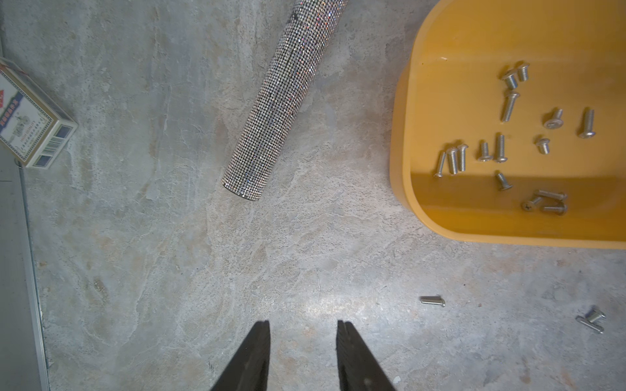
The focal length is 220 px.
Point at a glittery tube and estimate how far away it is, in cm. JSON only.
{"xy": [309, 29], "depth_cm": 17.2}
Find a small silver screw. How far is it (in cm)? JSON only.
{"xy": [505, 185], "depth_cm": 20.8}
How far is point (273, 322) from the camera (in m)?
0.238
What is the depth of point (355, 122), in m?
0.215
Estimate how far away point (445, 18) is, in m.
0.155
